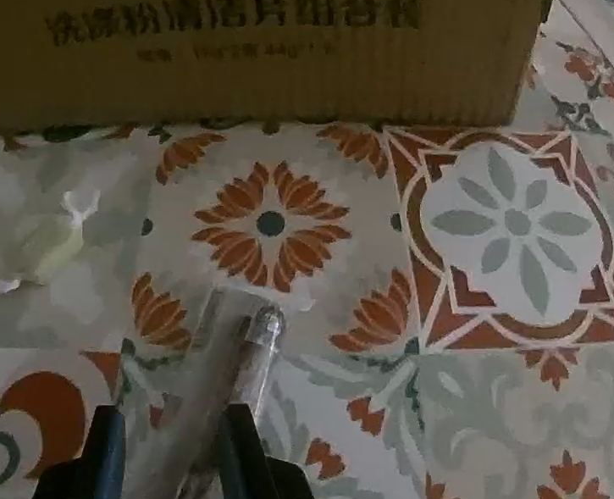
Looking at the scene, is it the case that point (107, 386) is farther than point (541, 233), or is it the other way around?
point (541, 233)

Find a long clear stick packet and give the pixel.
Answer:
(252, 366)

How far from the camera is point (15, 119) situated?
201mm

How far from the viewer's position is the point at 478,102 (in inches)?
7.68

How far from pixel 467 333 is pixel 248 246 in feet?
0.255

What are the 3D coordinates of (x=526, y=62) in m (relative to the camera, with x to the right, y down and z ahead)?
(0.086, -0.069, 0.176)

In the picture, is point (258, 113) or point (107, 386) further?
point (258, 113)

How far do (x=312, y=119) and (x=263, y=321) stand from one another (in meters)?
0.093

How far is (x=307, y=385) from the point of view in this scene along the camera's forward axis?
14.8 cm

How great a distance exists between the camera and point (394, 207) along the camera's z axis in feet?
0.611

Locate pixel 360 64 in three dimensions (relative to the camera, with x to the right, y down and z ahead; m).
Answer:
(0.022, -0.067, 0.183)

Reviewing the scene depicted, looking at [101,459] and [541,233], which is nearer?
[101,459]

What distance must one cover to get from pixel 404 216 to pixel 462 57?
0.063m

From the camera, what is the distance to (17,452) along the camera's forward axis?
13.1cm

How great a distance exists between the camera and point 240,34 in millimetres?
172

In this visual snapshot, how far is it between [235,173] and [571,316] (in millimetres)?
133

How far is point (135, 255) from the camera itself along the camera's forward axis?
0.174 m

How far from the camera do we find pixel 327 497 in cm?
12.9
